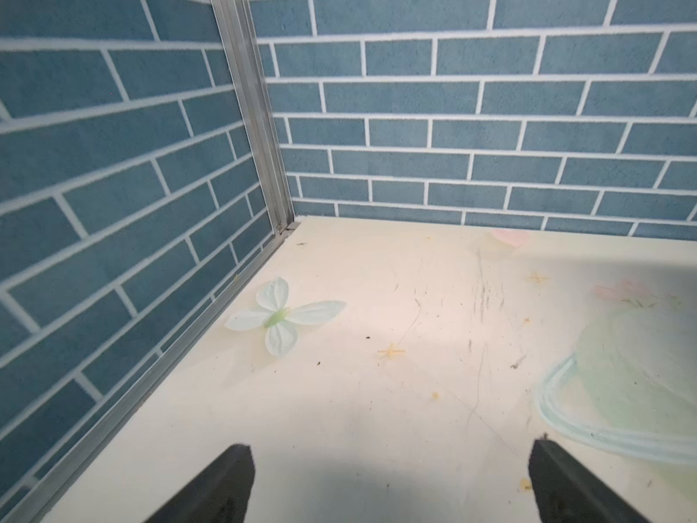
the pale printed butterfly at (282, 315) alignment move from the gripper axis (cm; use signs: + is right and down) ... -11, 8
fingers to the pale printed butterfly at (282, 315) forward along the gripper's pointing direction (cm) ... 19
